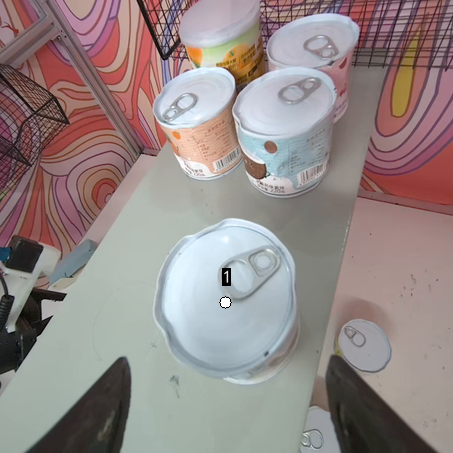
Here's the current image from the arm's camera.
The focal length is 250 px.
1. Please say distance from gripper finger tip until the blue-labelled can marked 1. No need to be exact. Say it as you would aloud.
Thirty-four millimetres
